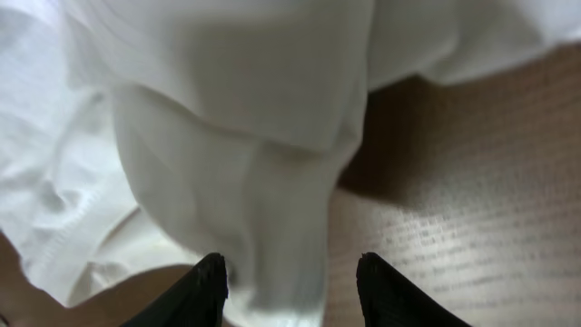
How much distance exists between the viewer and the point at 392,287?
0.069 m

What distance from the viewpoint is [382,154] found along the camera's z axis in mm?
113

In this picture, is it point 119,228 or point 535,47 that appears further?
point 119,228

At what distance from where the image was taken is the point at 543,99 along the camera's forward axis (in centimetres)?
9.4

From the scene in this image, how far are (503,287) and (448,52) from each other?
0.303 ft

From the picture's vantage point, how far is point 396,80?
104mm

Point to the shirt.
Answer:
[264,183]

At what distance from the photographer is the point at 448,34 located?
0.093 m

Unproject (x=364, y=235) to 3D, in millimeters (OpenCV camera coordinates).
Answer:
(30, 30, 124)

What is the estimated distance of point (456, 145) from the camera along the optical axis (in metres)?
0.105

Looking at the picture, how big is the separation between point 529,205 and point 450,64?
0.057m

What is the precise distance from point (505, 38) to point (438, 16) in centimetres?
2.2

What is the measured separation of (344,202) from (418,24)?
0.228ft

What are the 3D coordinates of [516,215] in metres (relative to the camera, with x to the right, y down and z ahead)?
(0.081, 0.019, 0.105)

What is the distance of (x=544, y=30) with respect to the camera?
88mm

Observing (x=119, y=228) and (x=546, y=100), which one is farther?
(x=119, y=228)

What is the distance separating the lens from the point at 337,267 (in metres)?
0.132
